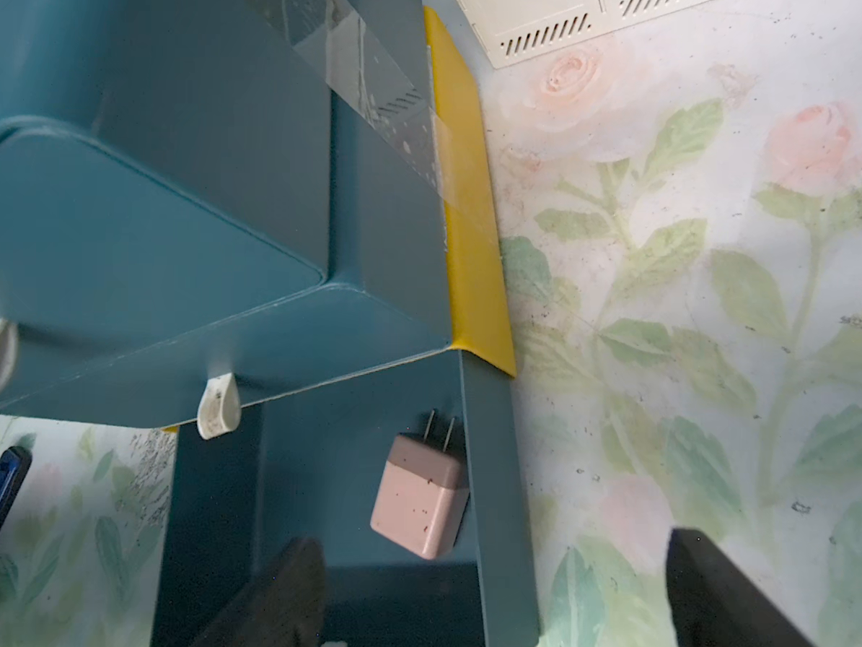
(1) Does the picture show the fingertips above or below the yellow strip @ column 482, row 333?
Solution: below
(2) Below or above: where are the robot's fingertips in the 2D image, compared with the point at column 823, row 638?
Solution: above
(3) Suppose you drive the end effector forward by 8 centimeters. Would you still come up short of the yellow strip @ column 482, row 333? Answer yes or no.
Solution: yes
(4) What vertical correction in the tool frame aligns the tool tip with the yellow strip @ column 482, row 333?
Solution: down: 4.0 centimeters
